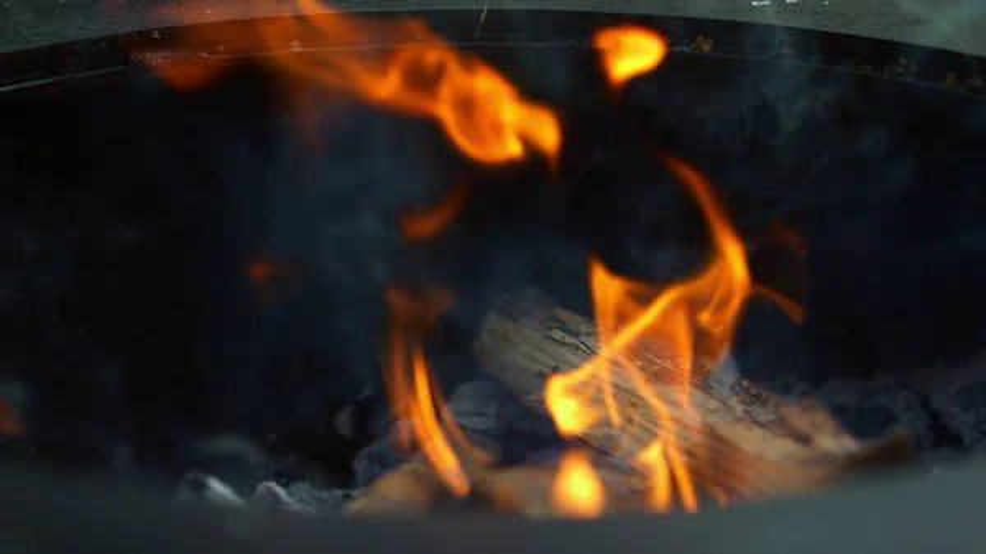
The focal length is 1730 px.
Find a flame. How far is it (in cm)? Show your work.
Pixel: (666, 327)
Edge pixels: (653, 505), (709, 183)
Span in pixels = sqrt((709 - 653)**2 + (505 - 183)**2) = 327 px
Real span ~ 20.2 cm
Depth = focal length * real span / span in pixels = 1730 * 20.2 / 327 = 106.9 cm
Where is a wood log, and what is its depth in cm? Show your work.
Pixel: (702, 429)
Edge pixels: (479, 334), (903, 459)
Span in pixels = sqrt((903 - 479)**2 + (459 - 334)**2) = 442 px
Real span ~ 26.7 cm
Depth = focal length * real span / span in pixels = 1730 * 26.7 / 442 = 104.5 cm
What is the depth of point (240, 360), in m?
1.058
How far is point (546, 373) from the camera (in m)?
1.082
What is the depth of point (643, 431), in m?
1.047
